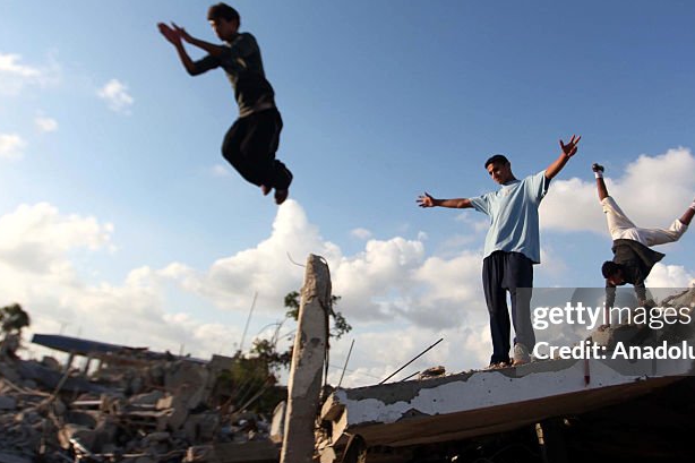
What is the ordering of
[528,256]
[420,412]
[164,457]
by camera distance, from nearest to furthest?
[420,412] → [528,256] → [164,457]

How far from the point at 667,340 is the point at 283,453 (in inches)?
98.7

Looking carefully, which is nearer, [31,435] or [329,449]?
[329,449]

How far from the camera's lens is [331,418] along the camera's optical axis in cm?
420

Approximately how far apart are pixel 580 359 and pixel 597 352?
14 cm

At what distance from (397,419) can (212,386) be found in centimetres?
1124

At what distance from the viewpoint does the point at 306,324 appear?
154 inches

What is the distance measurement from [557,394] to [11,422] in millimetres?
10754

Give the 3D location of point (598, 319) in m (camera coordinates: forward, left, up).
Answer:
(5.14, -2.13, -0.75)

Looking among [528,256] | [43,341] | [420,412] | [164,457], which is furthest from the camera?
[43,341]

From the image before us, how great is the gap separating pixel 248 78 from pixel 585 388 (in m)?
3.00

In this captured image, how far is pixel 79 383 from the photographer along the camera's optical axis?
16.8 m

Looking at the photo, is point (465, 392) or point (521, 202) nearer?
point (465, 392)

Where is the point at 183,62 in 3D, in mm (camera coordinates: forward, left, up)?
(3938, 1004, 1050)

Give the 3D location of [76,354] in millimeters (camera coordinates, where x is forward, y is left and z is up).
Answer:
(20826, 8503, -3890)

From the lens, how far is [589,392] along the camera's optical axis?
4.07 meters

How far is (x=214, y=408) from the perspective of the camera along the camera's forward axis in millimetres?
12958

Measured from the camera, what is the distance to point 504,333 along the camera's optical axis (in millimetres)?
4781

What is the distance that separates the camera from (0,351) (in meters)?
17.8

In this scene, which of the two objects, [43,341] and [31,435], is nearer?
[31,435]

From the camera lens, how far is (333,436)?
165 inches

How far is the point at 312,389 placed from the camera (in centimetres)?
381

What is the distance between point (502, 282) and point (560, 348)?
27.5 inches
